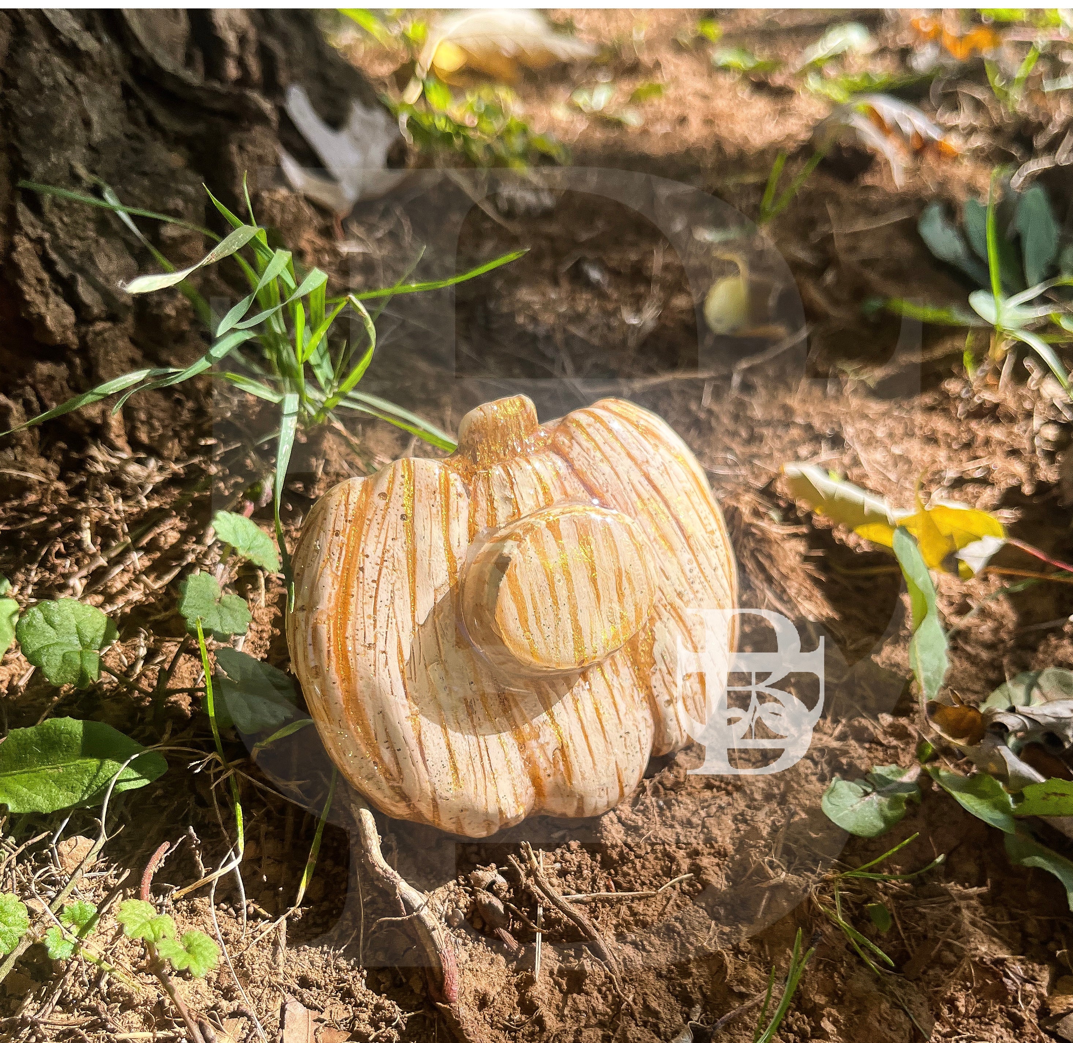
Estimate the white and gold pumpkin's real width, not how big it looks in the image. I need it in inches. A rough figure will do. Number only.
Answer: 4
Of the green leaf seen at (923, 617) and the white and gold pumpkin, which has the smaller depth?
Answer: white and gold pumpkin
